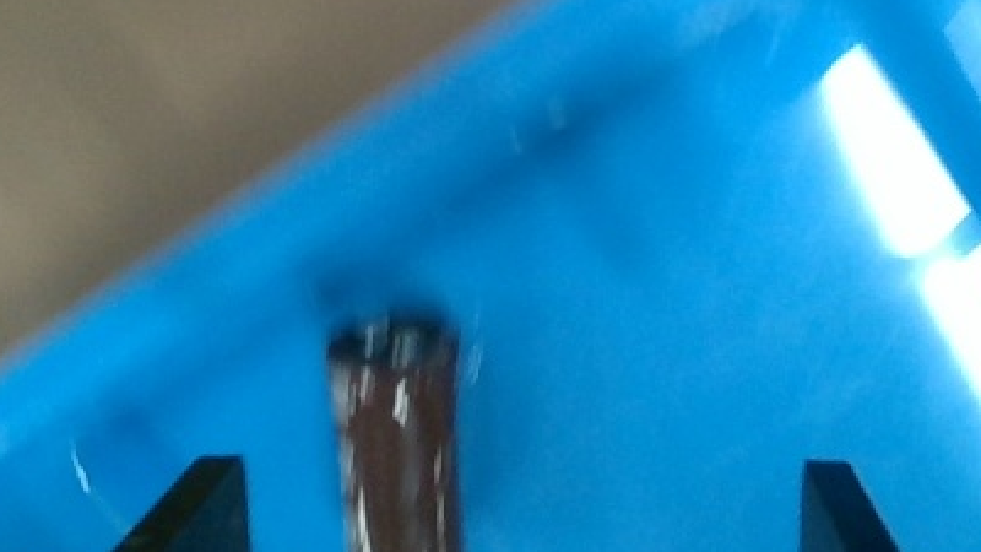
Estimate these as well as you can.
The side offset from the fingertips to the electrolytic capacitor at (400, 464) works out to 1in to the left.
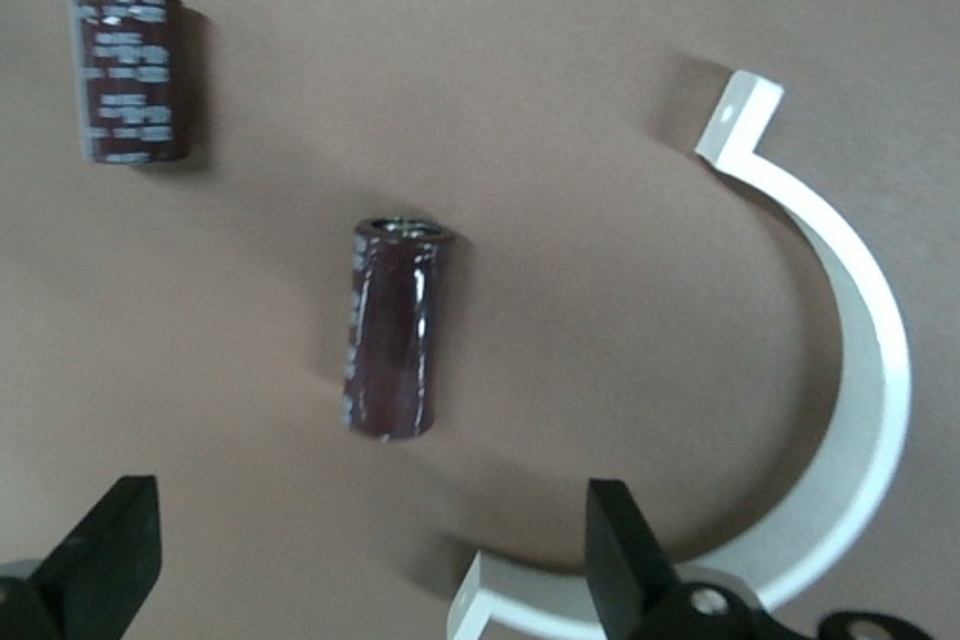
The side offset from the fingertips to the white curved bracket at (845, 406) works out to 6in to the right.
